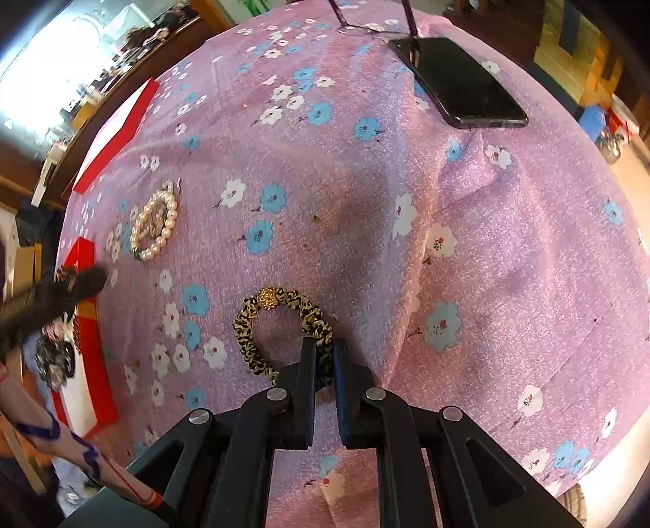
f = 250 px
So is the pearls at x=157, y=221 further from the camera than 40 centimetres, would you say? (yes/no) no
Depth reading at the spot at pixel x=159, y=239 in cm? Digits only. 18.5
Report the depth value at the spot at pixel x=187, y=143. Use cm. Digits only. 21.9
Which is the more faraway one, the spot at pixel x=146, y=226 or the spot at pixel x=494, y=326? spot at pixel x=146, y=226
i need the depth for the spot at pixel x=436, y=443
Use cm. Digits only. 6.0
